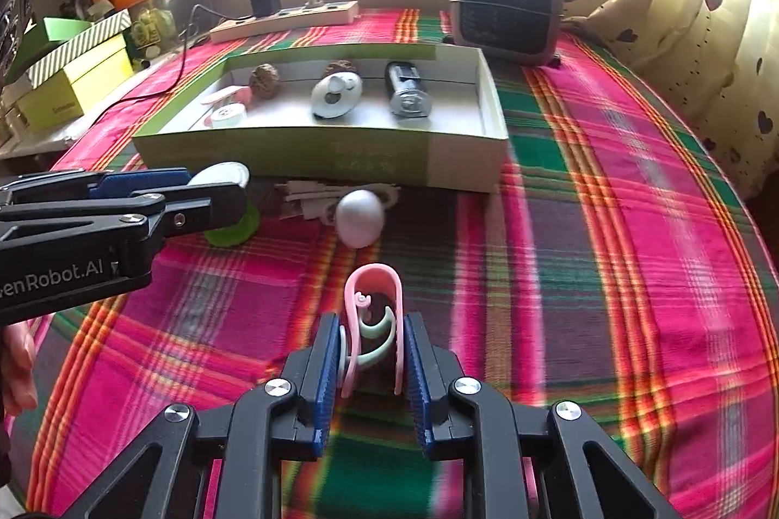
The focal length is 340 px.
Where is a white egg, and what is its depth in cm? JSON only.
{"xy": [359, 218], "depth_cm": 14.3}
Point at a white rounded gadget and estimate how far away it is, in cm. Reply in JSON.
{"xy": [338, 93], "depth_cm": 22.2}
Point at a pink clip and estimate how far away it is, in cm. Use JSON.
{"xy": [371, 277], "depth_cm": 12.5}
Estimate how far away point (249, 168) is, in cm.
18.9
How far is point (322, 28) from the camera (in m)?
0.422
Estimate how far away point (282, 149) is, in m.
0.174
